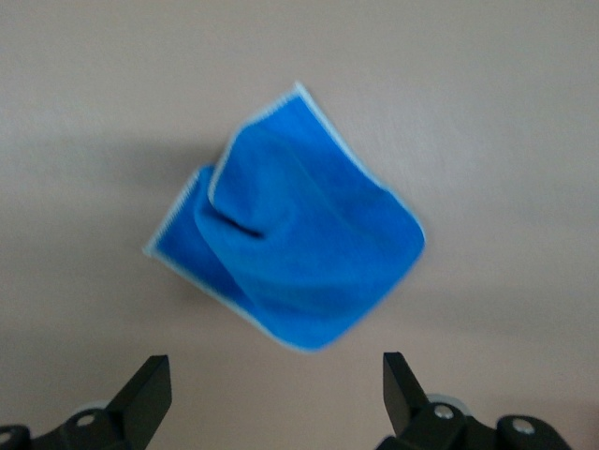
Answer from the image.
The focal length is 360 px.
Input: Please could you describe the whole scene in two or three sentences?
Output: A bright blue cloth lies partly folded on a plain, greyish-beige surface. Two black gripper fingers reach in from the bottom of the picture, one on the left and one on the right. The image is slightly blurry, and there are no other objects on the surface.
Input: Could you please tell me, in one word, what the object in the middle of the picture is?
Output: Cloth
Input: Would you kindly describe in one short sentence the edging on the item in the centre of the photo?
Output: It has a pale, light-blue stitched border.
Input: Would a 6 cm slot accommodate the cloth at (290, 248) widthwise? Format: JSON
Output: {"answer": false}
